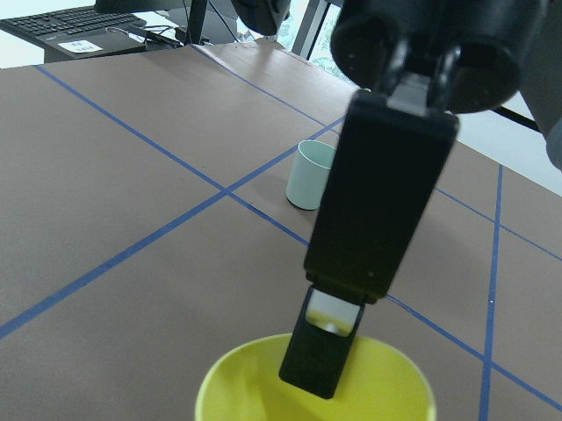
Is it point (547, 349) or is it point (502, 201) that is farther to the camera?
point (502, 201)

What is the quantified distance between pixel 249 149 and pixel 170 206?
0.23m

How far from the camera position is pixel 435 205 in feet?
2.58

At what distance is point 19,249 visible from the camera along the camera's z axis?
1.279 feet

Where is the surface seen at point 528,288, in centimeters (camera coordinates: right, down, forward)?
(40.6, 12.6, 66.8)

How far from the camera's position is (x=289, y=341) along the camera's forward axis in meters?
0.18

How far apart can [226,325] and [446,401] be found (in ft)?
0.81

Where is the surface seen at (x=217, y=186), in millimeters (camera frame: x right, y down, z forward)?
(-91, -37, 584)

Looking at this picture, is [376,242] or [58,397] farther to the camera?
[58,397]

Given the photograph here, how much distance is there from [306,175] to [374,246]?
0.45 metres

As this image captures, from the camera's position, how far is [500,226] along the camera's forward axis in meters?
0.82

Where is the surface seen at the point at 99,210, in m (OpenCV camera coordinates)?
(-0.208, -0.003, 0.468)

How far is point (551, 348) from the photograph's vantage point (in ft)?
1.85

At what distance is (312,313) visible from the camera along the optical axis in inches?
6.30

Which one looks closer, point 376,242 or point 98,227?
point 376,242

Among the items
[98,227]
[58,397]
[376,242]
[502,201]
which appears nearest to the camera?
[376,242]

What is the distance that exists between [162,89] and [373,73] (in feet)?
2.17

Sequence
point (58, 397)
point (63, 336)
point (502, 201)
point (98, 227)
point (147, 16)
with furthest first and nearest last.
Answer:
point (147, 16)
point (502, 201)
point (98, 227)
point (63, 336)
point (58, 397)

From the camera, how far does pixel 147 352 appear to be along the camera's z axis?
356 millimetres

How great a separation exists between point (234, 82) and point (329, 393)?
835 millimetres

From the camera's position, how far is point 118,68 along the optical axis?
2.498 feet

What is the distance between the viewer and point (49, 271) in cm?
38.3

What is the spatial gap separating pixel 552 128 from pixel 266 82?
2.674 ft
